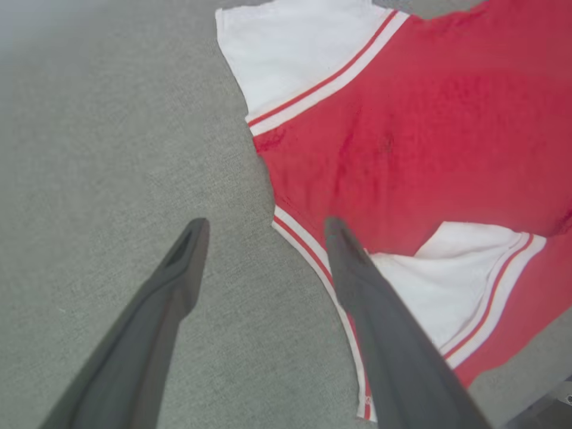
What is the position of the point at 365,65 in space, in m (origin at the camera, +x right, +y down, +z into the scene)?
(0.068, -0.127, 0.244)

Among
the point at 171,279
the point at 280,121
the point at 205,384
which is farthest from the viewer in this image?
the point at 280,121

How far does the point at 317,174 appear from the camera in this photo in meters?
0.222

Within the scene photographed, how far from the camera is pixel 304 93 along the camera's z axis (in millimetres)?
238

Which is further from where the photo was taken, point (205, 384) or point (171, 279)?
point (205, 384)

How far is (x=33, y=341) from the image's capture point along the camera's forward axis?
20.9cm

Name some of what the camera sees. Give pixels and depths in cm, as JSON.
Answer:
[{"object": "garment", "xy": [464, 120], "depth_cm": 23.5}]

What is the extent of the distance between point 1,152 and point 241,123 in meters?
0.219

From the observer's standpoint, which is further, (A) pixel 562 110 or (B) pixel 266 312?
(A) pixel 562 110

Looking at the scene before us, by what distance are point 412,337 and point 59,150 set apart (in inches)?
11.60

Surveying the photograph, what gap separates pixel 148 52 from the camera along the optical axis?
260 millimetres

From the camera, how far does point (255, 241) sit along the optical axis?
0.219 m

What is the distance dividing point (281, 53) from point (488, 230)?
0.216 meters

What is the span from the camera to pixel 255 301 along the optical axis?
212 mm

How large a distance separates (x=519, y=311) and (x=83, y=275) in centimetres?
32.1

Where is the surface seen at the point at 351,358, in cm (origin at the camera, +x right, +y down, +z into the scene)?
(4.7, 10.3, 21.0)

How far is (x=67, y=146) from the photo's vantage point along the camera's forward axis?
24.0 cm

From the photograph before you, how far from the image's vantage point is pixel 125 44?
0.264m
